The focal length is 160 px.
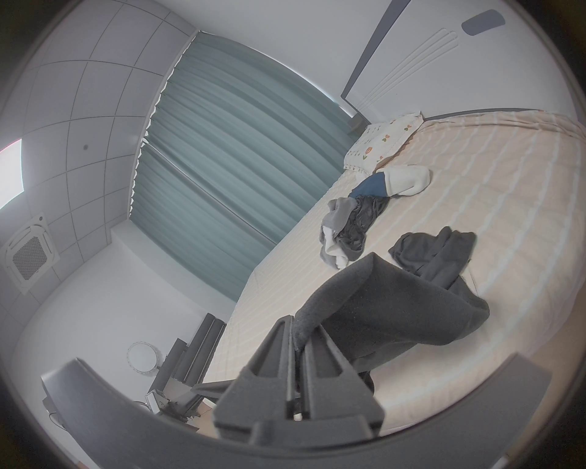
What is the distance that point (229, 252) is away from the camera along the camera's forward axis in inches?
89.74

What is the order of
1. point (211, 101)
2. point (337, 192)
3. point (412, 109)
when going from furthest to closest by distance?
point (211, 101), point (337, 192), point (412, 109)

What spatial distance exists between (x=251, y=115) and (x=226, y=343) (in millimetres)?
2089

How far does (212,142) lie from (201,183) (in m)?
0.550

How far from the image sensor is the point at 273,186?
1.757 metres

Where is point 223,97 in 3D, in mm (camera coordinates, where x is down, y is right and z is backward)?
(-1503, -755, -1316)

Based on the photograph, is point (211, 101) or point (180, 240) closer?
point (211, 101)

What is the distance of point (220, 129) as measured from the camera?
149.2 cm

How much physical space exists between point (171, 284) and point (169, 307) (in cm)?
42.7

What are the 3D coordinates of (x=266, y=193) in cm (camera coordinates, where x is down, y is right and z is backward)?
(-47.7, -30.5, -180.4)

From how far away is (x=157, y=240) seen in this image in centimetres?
236.7

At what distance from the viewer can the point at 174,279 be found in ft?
7.560

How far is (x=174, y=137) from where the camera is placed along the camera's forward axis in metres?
1.542

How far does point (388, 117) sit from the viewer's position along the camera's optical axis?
2.534 ft

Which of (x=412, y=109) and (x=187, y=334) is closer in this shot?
(x=412, y=109)

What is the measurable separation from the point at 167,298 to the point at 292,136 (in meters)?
3.166

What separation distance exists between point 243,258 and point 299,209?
1134 mm

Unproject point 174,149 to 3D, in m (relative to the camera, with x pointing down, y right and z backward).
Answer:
(-1.111, -1.552, -1.619)

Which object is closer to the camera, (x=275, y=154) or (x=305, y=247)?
(x=305, y=247)

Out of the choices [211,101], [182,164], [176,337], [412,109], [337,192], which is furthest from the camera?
[176,337]

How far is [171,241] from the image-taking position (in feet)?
7.640

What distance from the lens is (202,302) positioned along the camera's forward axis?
94.86 inches

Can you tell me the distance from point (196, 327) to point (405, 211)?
3.208m
